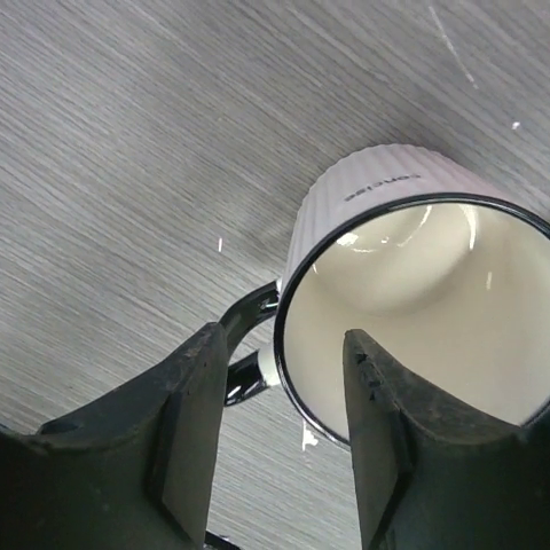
Query: I need the approach-axis distance from the fingertips to the white enamel mug.
Result: 6.1 centimeters.
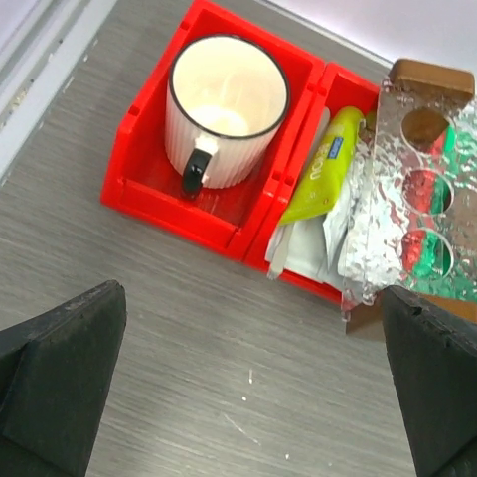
Query: I need the approach-axis distance from the fingertips to the yellow-green tube.
Result: 14.6 centimeters.
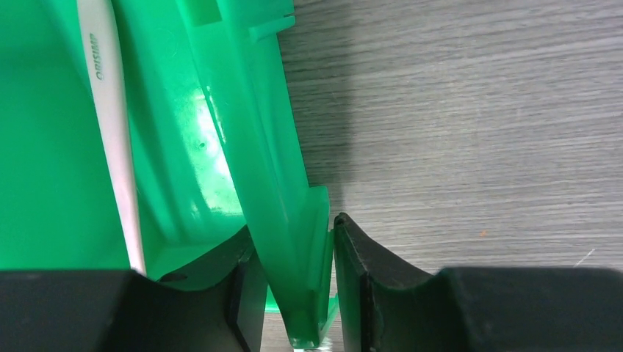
Query: I need the approach-axis distance from the fingertips to the toothbrush.
Result: 4.8 centimeters.
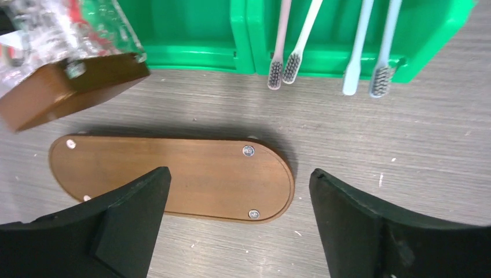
Query: I need the approach-axis distance from the fingertips to the wooden tray at 227,183.
Result: 5.6 centimeters.
